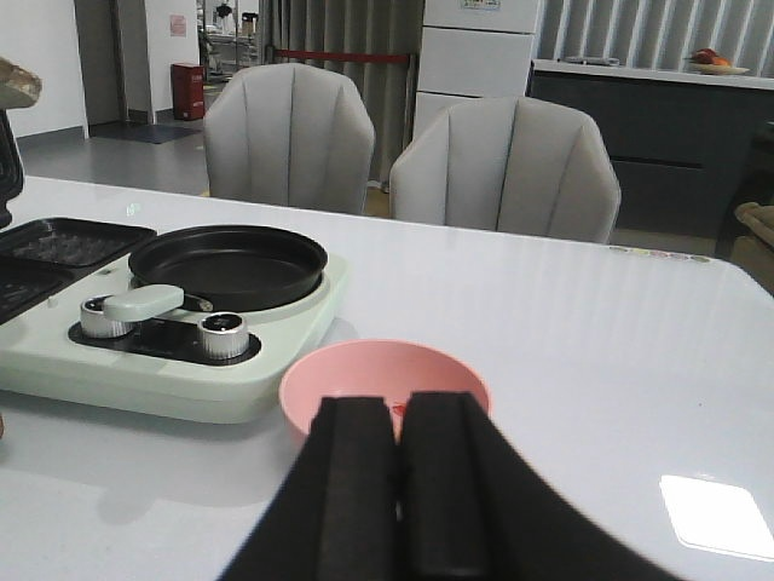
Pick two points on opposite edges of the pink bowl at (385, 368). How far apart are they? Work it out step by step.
Physical size ≈ 13.1 cm
Edges: (279, 393), (482, 380)
Size in pixels = √((482 − 279)² + (393 − 380)²) = 203 px
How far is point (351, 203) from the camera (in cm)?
174.2
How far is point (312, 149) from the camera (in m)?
1.769
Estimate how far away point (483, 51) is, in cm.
301.7
